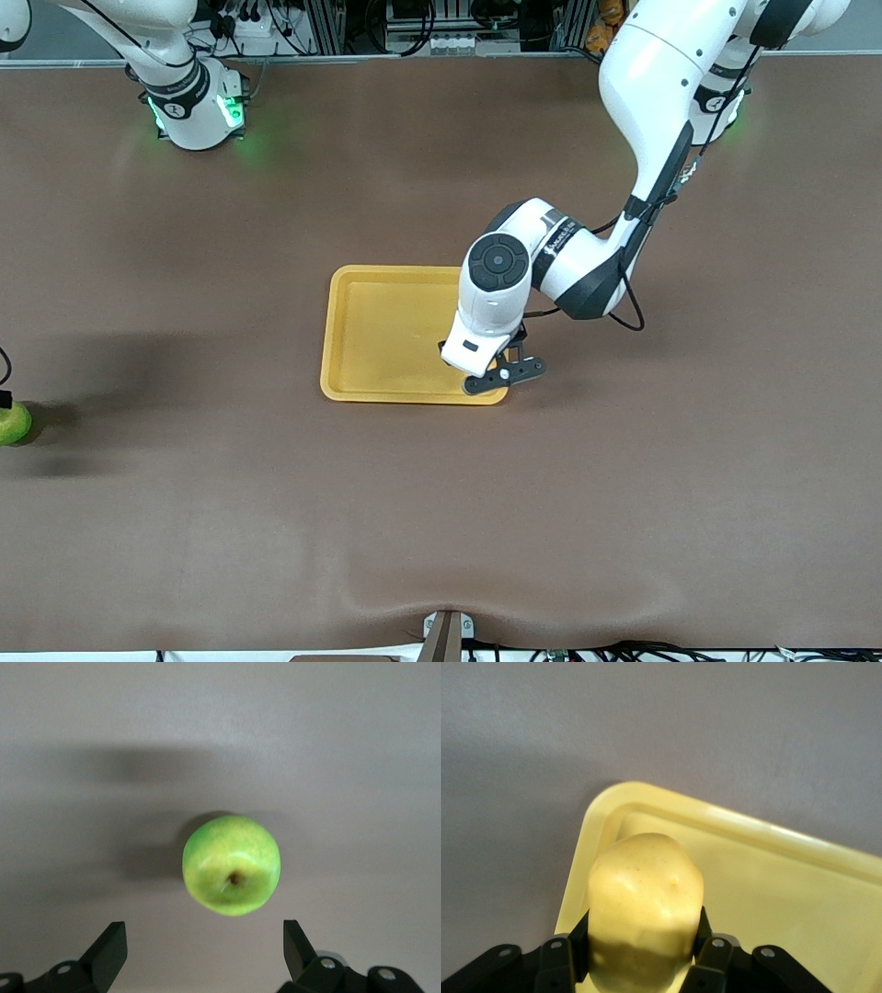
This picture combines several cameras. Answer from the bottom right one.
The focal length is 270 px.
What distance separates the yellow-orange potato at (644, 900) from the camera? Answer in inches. 5.0 inches
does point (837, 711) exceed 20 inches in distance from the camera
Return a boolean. False
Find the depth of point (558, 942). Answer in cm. 11.6 centimetres
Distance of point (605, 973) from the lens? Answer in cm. 13.7 centimetres
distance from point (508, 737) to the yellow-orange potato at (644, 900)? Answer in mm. 174 millimetres
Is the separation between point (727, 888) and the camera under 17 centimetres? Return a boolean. False
